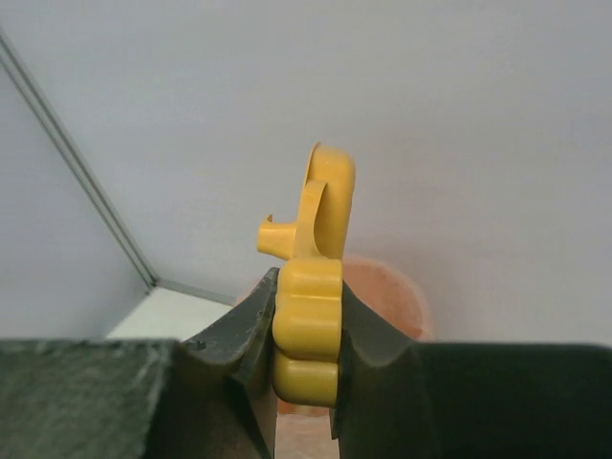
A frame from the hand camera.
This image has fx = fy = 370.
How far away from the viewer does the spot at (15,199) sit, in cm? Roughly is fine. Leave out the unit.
74
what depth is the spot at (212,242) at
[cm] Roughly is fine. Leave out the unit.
78
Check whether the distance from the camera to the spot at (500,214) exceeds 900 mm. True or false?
false
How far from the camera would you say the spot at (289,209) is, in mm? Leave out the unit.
609
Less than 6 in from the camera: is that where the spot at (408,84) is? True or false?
false
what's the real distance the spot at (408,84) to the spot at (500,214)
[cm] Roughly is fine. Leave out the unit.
19
